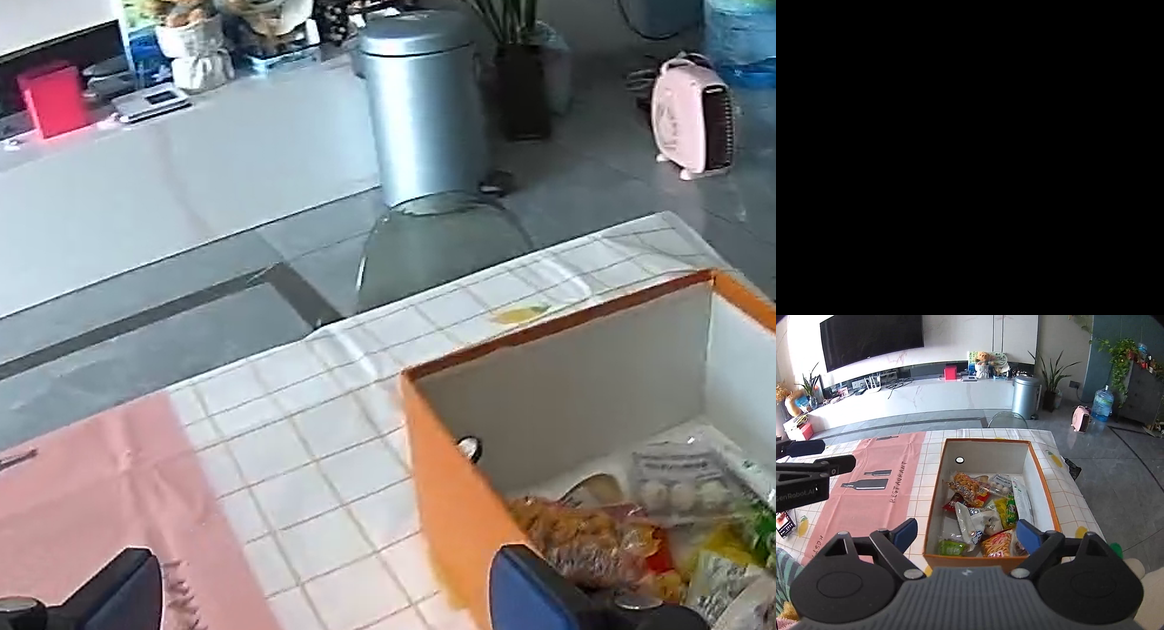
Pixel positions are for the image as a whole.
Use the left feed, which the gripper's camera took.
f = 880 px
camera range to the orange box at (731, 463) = 1.6 ft
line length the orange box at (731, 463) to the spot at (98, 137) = 5.2 ft
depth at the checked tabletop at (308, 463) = 1.9 ft
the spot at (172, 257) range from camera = 6.3 ft
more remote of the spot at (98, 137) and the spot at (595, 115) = the spot at (595, 115)
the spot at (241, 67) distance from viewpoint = 6.6 ft
